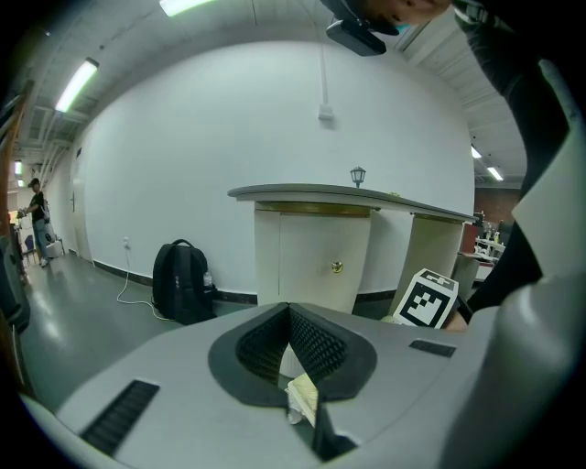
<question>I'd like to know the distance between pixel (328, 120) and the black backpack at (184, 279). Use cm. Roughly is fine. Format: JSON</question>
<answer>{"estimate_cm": 127}</answer>
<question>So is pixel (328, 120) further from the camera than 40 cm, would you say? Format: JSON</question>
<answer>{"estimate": true}</answer>
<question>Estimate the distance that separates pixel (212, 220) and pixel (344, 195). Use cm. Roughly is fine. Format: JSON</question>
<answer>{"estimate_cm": 84}</answer>
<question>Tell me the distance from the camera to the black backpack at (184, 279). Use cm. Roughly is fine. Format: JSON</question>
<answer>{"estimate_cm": 63}</answer>
